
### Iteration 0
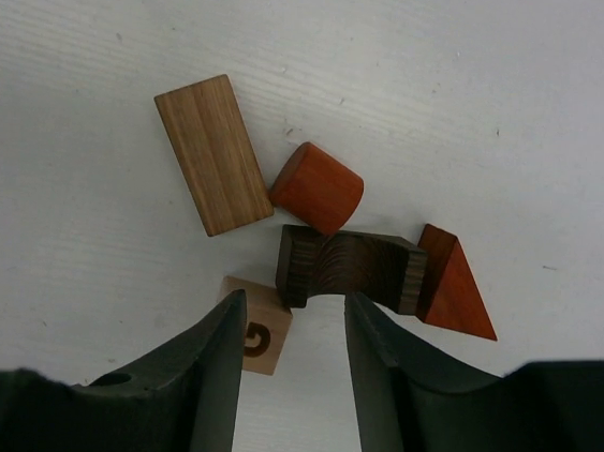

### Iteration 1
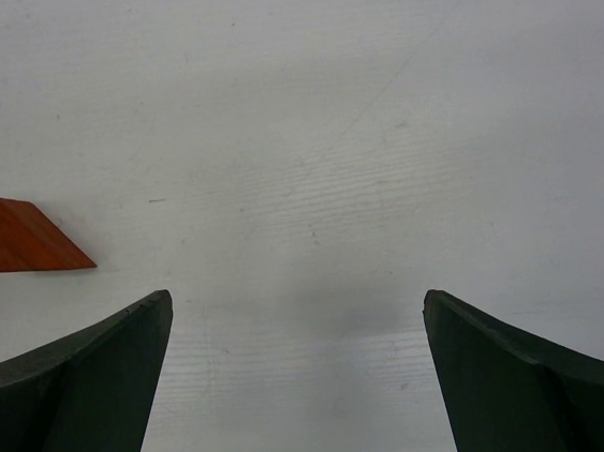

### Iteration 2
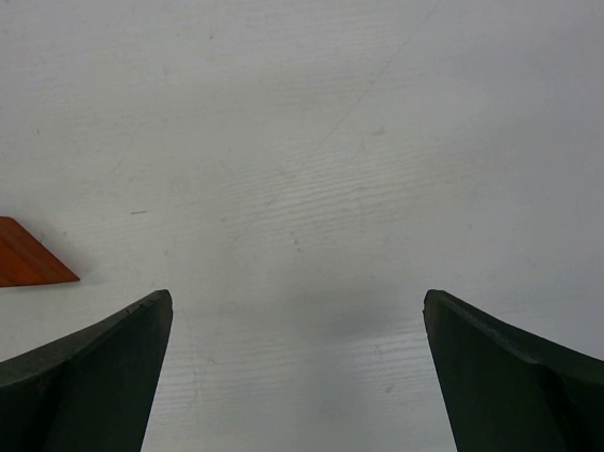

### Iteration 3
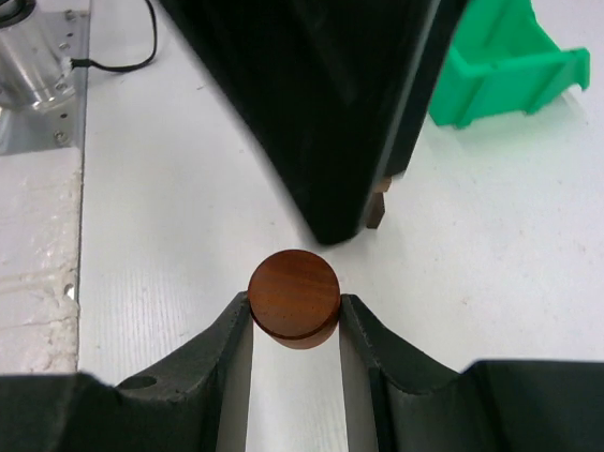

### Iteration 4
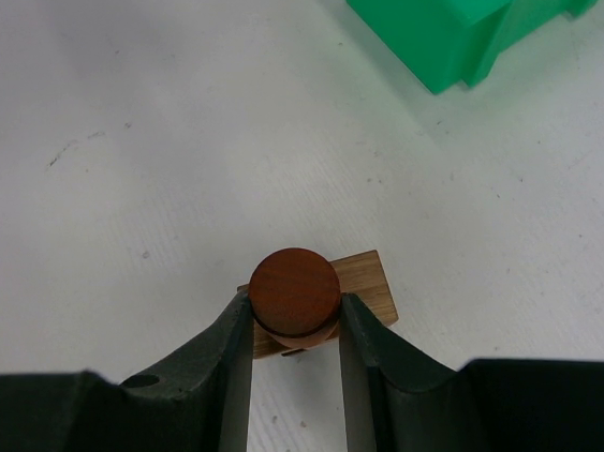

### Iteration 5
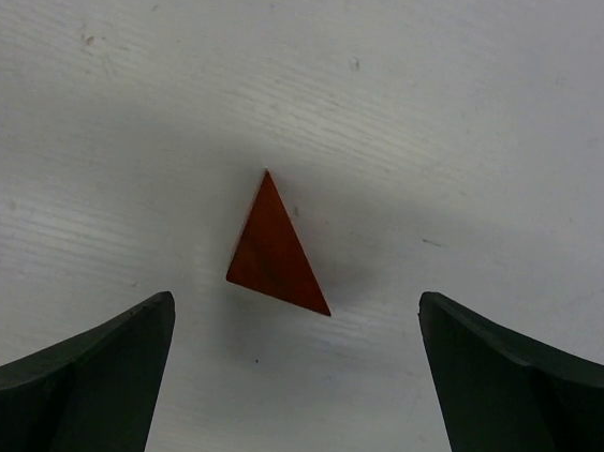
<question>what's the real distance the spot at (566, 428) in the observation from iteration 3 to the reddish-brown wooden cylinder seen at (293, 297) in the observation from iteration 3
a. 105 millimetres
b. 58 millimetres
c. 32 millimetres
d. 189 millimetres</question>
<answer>a. 105 millimetres</answer>
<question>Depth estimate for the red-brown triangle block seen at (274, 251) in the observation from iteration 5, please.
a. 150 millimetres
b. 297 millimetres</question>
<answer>a. 150 millimetres</answer>
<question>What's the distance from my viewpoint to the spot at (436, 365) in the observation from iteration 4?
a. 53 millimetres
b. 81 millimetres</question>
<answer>b. 81 millimetres</answer>
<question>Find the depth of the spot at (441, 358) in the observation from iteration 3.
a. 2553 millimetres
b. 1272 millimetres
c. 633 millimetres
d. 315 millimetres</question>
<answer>d. 315 millimetres</answer>
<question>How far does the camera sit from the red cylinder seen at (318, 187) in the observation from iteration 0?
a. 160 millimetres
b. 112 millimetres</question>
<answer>a. 160 millimetres</answer>
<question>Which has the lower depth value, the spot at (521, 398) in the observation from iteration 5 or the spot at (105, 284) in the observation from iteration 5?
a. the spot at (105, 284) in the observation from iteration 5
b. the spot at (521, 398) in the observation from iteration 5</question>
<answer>b. the spot at (521, 398) in the observation from iteration 5</answer>
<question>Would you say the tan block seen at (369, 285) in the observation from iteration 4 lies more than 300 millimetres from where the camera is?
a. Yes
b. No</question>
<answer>b. No</answer>
